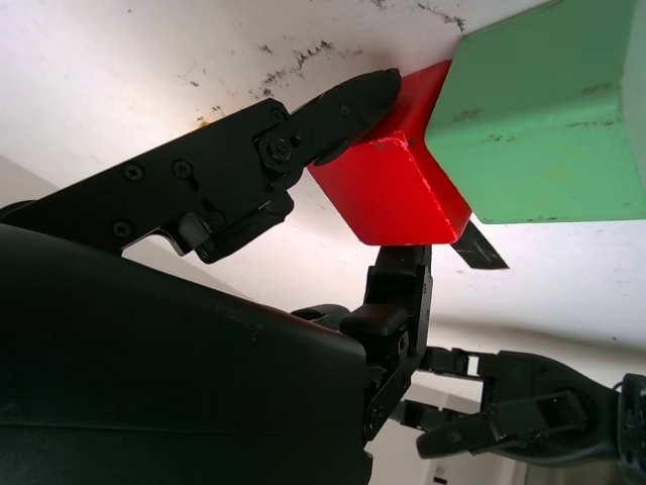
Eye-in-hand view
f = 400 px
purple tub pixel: not found
